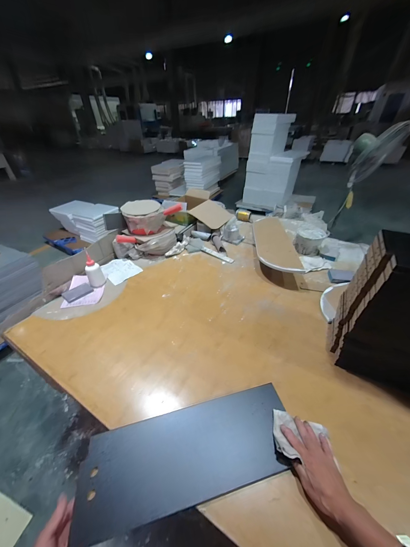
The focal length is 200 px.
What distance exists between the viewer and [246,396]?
20.19 inches

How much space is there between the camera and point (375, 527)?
320 millimetres

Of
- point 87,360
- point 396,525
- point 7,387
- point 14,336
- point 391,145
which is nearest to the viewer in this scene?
point 396,525

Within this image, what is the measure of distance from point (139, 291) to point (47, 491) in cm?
100.1

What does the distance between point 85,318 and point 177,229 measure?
63.6 centimetres

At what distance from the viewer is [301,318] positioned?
2.329 ft

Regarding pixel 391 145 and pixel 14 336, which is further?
pixel 391 145

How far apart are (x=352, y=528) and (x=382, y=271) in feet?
1.442

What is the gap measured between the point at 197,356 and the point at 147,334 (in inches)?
7.10

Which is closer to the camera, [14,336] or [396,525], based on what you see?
[396,525]

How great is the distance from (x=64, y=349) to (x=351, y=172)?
2.334 meters

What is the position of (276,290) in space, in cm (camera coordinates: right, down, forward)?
(28.8, 6.9, 81.4)

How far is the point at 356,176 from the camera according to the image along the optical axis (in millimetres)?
1772

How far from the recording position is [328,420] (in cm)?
49.3

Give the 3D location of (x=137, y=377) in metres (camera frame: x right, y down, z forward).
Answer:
(-0.186, 0.286, 0.561)

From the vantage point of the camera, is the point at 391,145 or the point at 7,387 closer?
the point at 7,387

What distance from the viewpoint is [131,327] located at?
2.229ft

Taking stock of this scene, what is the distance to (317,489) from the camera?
361 mm

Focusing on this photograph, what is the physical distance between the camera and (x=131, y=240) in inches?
39.84

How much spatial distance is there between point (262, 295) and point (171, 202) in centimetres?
77.0

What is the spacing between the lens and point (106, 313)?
0.733m

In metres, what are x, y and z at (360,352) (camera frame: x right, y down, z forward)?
(0.404, 0.206, 0.528)

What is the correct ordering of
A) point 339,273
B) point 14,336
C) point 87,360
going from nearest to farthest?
point 87,360 → point 14,336 → point 339,273
